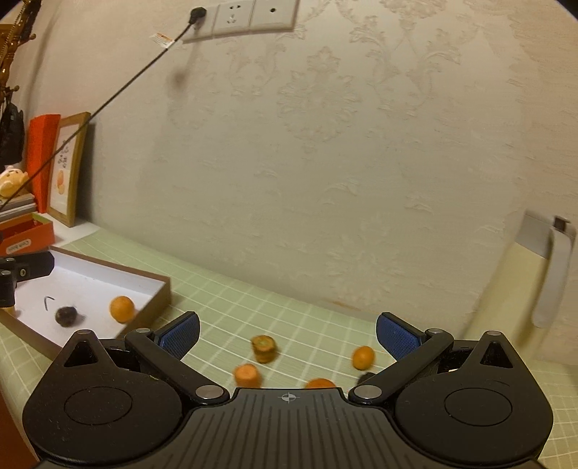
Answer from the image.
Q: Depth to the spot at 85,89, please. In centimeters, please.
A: 59.1 centimeters
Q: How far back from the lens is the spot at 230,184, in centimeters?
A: 50.8 centimeters
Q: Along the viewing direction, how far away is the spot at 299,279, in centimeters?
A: 51.4 centimeters
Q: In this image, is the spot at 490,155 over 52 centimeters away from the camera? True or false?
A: false
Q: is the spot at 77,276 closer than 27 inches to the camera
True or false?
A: true
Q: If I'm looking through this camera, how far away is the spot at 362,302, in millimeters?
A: 482 millimeters
